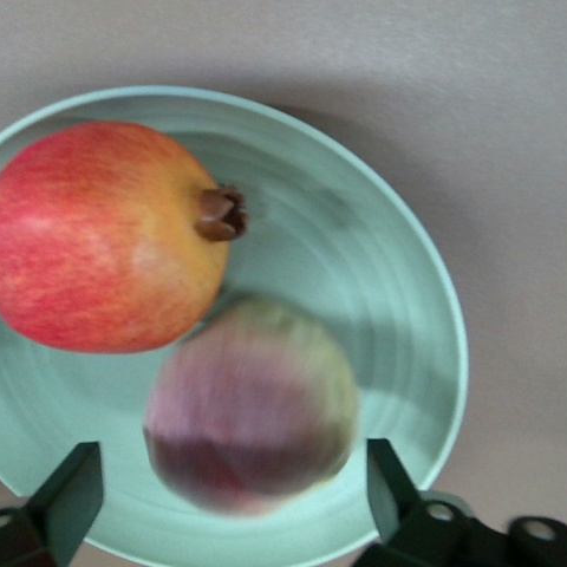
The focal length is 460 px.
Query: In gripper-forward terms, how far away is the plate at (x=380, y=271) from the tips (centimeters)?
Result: approx. 1.5 centimeters
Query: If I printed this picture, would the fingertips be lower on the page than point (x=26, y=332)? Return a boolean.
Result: true
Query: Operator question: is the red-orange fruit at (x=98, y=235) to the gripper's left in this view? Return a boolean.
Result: true
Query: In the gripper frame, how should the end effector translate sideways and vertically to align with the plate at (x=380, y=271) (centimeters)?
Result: right: 5.4 centimeters, then up: 6.4 centimeters
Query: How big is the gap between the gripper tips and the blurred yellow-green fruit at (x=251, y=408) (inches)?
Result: approx. 1.3 inches
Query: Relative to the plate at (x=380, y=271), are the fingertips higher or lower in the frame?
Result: lower
